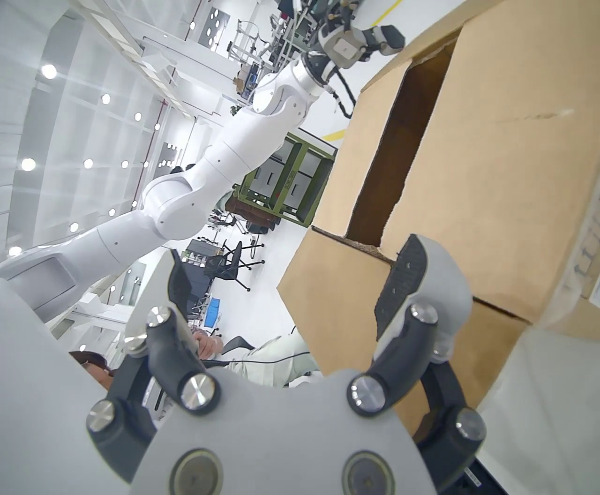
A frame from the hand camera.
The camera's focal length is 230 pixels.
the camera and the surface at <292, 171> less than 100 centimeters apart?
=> no
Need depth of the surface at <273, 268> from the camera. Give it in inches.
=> roughly 110.0 inches
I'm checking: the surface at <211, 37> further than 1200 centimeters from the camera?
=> no
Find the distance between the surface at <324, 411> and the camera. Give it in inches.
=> roughly 2.1 inches
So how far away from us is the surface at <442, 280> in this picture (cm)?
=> roughly 7.6 centimeters
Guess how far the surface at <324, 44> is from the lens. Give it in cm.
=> roughly 33.4 centimeters
